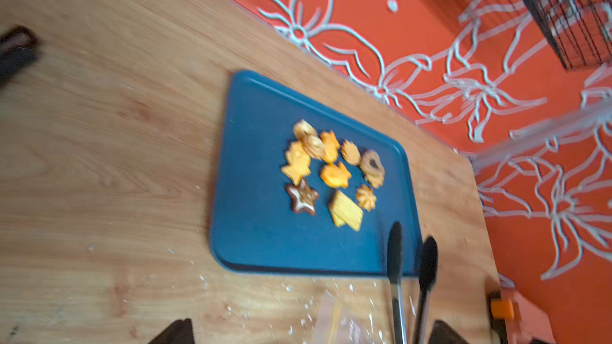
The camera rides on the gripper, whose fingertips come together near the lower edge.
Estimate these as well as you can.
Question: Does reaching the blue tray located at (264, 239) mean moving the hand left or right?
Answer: Left

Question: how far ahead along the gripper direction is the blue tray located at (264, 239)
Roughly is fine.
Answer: About 0.17m

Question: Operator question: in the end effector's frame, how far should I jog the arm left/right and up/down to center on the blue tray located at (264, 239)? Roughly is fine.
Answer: 0.06m left / 0.08m down

